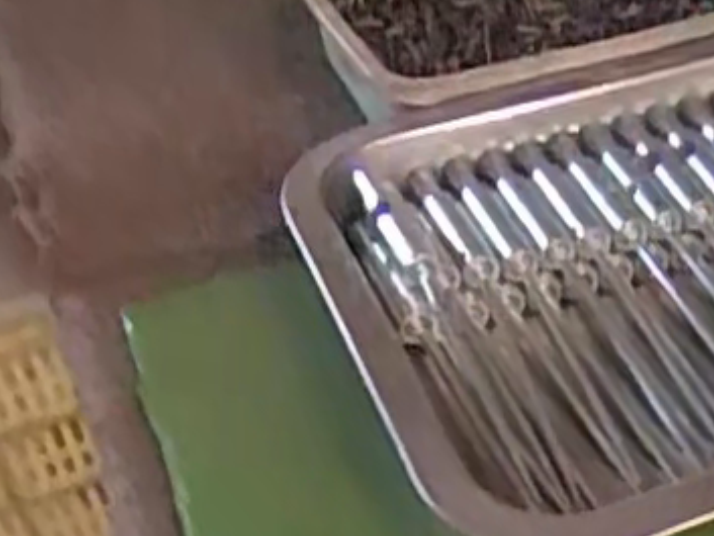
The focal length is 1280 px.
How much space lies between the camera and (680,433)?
13.83 inches

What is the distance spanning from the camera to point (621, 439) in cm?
35.3

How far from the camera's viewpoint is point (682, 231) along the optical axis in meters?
0.399

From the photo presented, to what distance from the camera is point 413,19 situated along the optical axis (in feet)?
1.659

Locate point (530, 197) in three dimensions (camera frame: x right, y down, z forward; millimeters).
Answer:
(56, -23, 408)

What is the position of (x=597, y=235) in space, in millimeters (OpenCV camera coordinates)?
(75, -10, 397)

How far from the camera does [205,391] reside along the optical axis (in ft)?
1.266

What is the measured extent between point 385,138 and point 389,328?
7.4 centimetres

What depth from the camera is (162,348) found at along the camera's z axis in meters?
0.403

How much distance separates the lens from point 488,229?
401 mm

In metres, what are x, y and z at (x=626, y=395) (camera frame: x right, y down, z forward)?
(0.078, 0.037, 0.362)

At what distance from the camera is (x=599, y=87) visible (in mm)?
436

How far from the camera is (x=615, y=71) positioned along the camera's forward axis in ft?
1.427
